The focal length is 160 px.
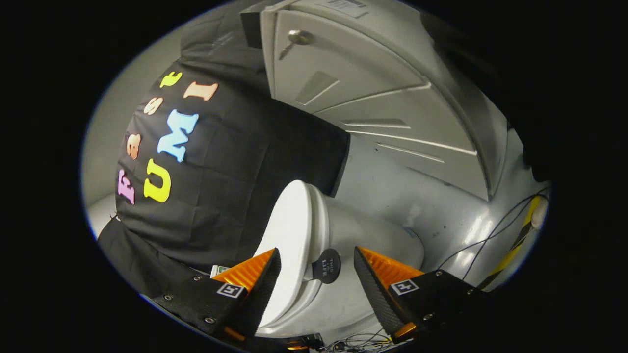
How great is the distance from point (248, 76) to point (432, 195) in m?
1.242

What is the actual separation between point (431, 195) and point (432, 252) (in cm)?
20.5

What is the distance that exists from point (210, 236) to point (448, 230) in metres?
1.249

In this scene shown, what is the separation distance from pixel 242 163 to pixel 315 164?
1.577ft

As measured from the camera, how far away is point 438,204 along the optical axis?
1.257 feet

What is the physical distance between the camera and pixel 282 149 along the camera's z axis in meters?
0.983

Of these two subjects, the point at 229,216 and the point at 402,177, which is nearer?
the point at 402,177

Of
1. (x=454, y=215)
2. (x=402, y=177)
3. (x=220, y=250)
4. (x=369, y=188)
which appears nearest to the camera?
(x=454, y=215)

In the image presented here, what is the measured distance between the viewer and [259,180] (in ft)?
3.126

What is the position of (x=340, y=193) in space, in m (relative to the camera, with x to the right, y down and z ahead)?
(0.121, 0.071, 0.933)

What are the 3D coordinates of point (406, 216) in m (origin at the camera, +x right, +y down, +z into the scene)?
(0.296, 0.133, 0.481)

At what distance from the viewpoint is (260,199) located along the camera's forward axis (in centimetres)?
96.4

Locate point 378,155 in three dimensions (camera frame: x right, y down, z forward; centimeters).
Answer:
(28.2, -15.1, 73.3)

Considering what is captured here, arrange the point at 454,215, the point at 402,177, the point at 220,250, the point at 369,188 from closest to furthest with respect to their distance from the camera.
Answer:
the point at 454,215, the point at 402,177, the point at 369,188, the point at 220,250

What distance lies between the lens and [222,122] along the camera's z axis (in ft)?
2.689

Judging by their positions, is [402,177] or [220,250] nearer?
[402,177]

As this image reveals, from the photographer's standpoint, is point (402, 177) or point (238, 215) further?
point (238, 215)

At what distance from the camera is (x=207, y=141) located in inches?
31.49

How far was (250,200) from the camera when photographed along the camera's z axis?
0.942 meters

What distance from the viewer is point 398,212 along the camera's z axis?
20.51 inches

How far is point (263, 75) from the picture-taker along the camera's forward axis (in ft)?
2.471

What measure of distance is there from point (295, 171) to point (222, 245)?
2.601ft

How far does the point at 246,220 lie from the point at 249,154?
485 millimetres
